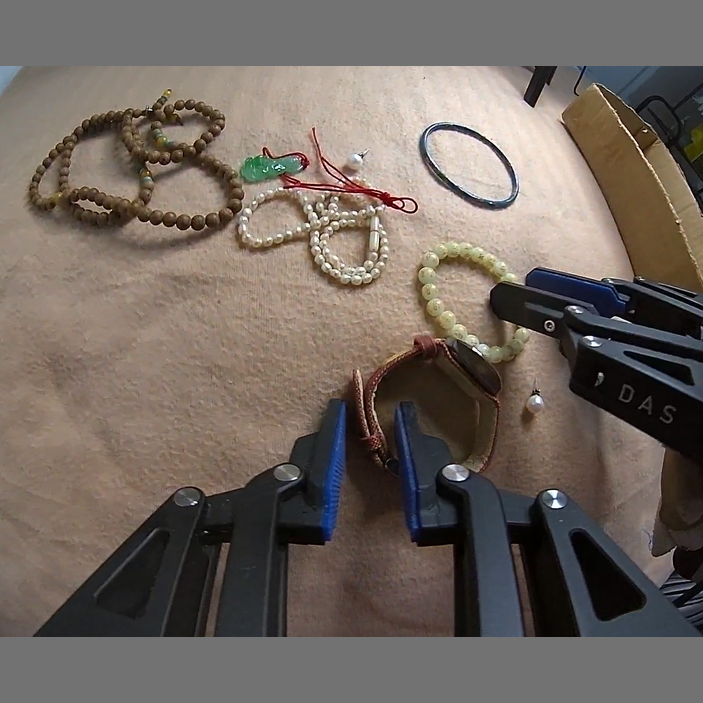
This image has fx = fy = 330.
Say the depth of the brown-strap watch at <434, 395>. Approximately 0.135m
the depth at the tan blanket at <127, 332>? Approximately 0.113m
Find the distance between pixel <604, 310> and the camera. Approximately 0.119m
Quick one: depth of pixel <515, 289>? Approximately 0.133m
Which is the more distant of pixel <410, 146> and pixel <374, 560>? Pixel <410, 146>
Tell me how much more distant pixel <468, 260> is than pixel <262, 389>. Approximately 0.031m
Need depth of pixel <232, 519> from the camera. Approximately 0.067m
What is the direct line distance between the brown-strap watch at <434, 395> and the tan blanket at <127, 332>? Approximately 0.133m
